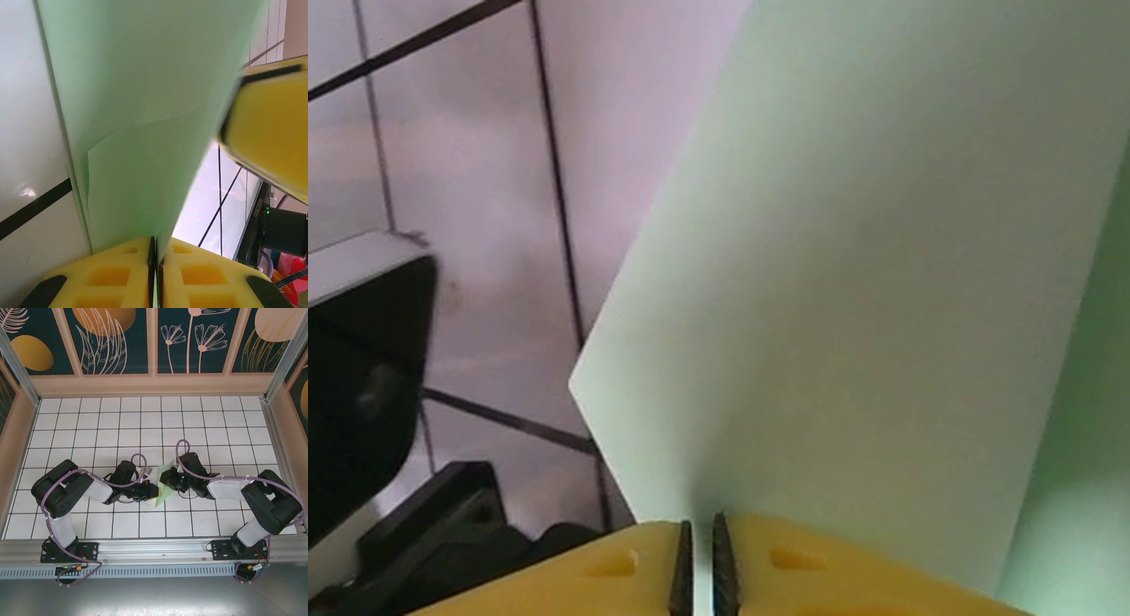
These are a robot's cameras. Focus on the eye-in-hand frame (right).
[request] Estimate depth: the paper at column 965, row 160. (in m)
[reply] 0.086 meters
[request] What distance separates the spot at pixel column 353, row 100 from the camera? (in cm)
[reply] 25.5 centimeters
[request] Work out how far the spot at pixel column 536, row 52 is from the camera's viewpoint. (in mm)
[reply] 172 millimeters
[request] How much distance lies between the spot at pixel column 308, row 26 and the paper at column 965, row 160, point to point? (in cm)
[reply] 26.3 centimeters
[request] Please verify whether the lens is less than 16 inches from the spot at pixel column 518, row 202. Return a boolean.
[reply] true
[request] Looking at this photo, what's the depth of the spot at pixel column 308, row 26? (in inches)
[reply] 10.8 inches
